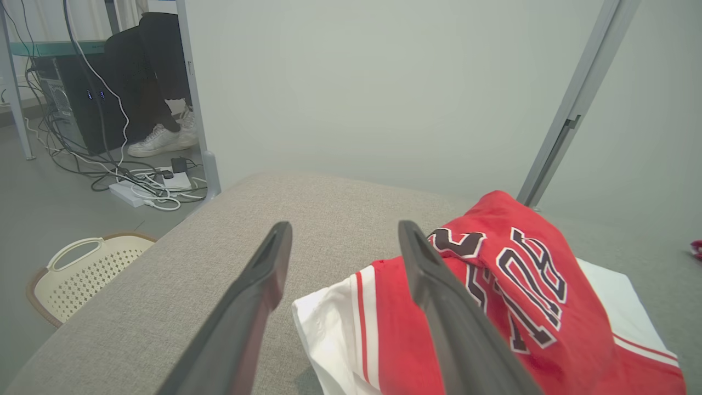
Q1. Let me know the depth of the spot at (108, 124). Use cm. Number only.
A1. 127.5

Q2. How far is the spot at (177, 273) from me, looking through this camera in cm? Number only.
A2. 28.2

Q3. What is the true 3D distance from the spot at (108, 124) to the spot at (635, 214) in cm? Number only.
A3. 206.1

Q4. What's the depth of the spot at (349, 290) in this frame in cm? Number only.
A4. 17.7

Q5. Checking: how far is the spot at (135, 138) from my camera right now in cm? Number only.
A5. 134.9

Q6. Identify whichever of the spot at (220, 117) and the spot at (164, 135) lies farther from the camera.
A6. spot at (164, 135)

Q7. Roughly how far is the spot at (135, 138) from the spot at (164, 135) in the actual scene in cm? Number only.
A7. 13.4

